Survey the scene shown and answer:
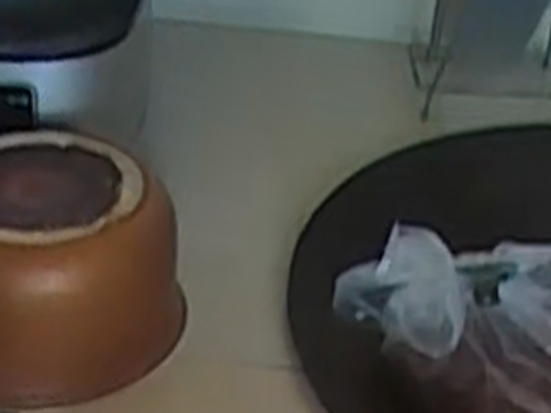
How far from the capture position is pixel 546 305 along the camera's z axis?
986 mm

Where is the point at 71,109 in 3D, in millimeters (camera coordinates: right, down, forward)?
(-156, -74, 984)

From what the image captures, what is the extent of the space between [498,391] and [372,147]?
57.1cm

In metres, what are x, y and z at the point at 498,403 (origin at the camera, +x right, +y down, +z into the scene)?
(0.164, 0.145, 0.944)

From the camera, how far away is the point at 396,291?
3.048ft

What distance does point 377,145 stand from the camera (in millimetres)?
1484

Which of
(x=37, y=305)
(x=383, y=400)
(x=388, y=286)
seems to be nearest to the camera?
(x=37, y=305)

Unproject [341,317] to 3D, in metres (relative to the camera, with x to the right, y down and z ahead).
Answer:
(0.050, 0.084, 0.974)

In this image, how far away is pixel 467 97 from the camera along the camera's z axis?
1.30 meters

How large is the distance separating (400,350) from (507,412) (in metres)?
0.09

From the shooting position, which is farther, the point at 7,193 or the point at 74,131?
the point at 74,131

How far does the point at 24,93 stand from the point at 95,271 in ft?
0.68

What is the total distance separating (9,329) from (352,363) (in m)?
0.29

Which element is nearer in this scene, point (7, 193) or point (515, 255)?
point (7, 193)

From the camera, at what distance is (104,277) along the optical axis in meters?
0.84

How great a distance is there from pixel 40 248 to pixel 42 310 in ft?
0.14

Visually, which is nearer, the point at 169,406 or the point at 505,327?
the point at 169,406

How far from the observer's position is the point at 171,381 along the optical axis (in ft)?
2.82

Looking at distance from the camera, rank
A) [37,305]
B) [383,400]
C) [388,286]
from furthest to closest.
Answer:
[383,400] > [388,286] > [37,305]

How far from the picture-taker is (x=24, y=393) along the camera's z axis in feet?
2.80

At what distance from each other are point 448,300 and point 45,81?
0.35 metres

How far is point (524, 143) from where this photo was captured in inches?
49.88

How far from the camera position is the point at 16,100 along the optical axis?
98.5cm
